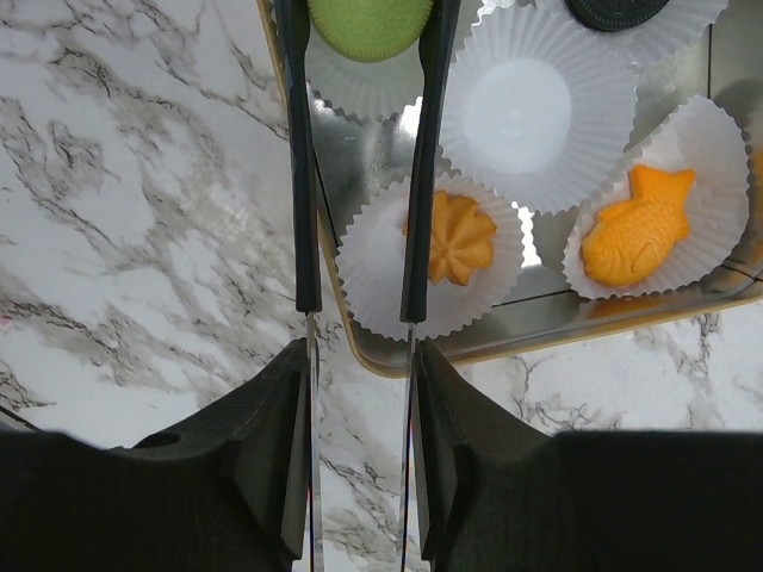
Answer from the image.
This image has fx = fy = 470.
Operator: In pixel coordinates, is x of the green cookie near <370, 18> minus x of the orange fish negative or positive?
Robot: negative
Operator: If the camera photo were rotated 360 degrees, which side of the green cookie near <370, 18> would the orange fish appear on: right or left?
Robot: right
